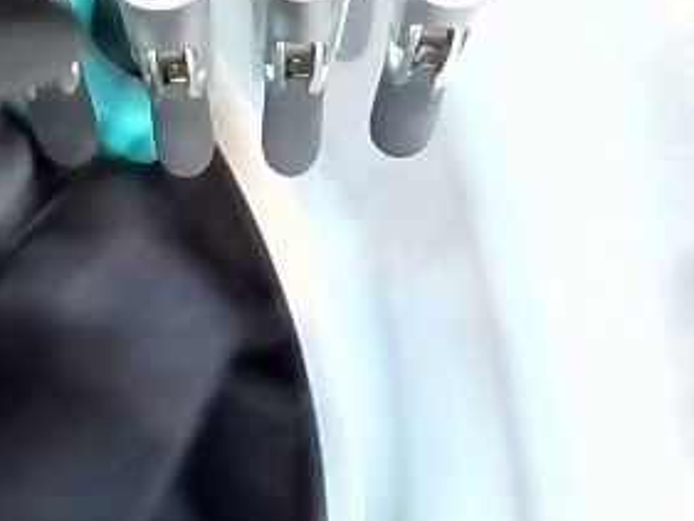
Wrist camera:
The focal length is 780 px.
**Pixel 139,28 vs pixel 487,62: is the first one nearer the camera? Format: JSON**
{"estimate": true}

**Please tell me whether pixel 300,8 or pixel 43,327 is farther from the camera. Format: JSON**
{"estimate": "pixel 43,327"}

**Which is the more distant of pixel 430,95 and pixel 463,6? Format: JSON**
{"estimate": "pixel 430,95"}

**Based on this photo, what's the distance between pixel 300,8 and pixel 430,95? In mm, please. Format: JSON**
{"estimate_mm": 29}

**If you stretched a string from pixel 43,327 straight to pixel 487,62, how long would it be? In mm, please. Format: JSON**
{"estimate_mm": 169}

